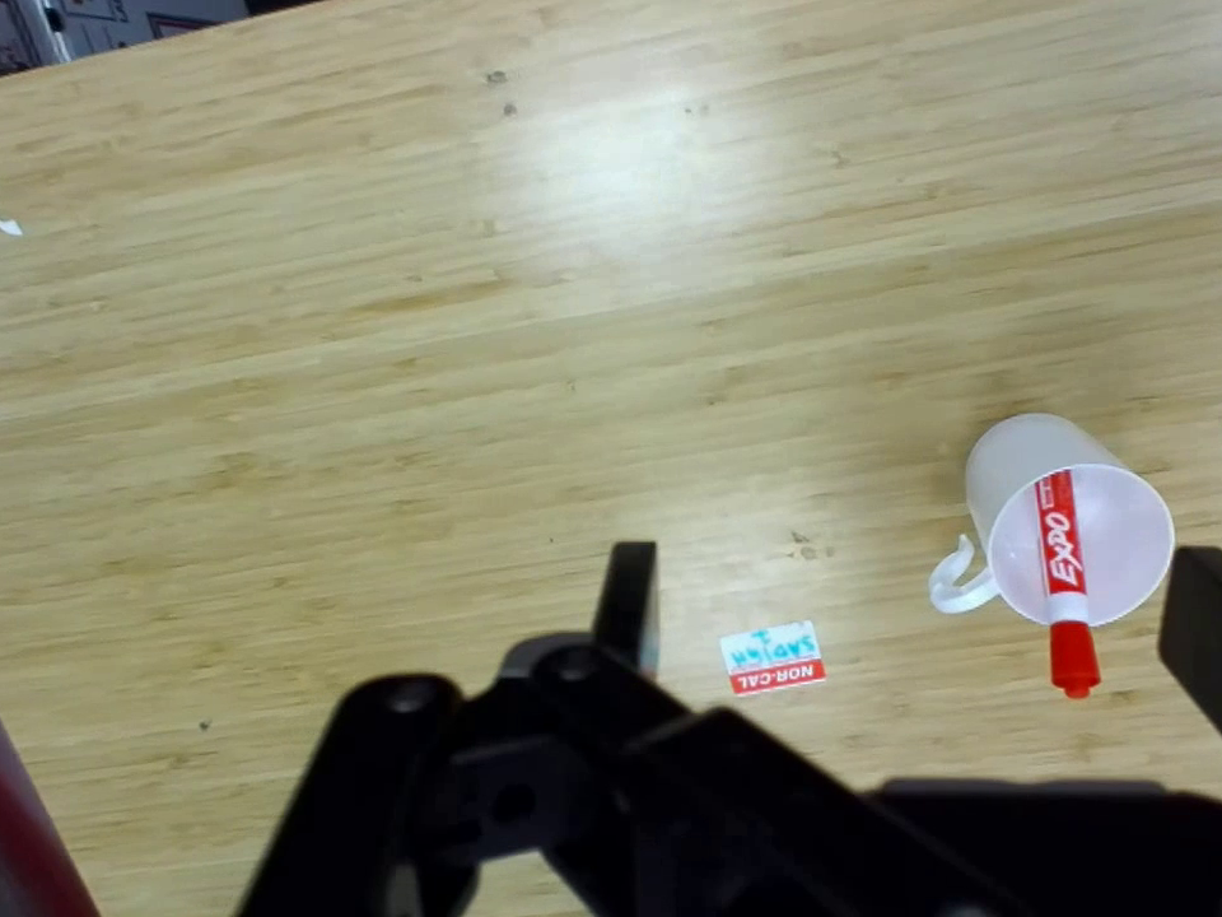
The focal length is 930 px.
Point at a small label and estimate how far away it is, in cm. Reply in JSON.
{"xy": [774, 657], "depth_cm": 50.4}
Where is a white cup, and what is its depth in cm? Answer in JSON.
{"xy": [1021, 447], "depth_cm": 40.8}
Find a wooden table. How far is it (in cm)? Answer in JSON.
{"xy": [311, 383], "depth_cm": 46.7}
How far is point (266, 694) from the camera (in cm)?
53.6
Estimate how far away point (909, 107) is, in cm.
40.4
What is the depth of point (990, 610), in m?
0.485
